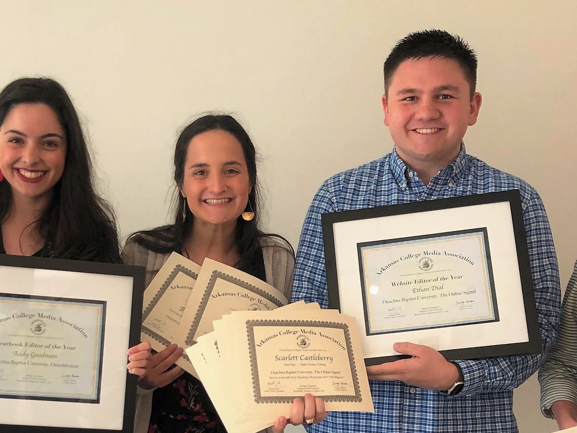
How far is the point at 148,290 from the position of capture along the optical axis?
84.4 inches

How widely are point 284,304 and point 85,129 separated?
127 cm

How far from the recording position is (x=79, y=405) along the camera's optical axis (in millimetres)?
1949

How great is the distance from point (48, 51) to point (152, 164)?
2.10 feet

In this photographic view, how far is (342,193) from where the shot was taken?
2.23m

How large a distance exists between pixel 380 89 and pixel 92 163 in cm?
123

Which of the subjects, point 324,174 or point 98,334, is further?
point 324,174

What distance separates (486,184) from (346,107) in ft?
3.31

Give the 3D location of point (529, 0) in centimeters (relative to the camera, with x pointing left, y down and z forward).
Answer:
(-98, -89, 309)

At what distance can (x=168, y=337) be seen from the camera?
2.13 metres

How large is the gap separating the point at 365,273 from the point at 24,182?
103 centimetres

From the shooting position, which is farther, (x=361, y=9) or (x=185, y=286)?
(x=361, y=9)

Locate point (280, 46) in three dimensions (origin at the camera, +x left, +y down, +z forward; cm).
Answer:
(3, -71, 304)

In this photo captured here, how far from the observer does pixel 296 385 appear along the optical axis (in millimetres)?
1896

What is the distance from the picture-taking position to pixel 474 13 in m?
3.08

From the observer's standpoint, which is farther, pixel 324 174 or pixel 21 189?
pixel 324 174

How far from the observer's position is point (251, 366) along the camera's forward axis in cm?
187

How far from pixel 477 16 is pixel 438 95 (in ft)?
3.63

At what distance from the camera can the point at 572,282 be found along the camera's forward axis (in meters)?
2.37

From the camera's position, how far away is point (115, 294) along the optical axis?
1.99m

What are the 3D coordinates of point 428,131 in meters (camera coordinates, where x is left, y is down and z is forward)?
(-0.39, -0.24, 2.12)
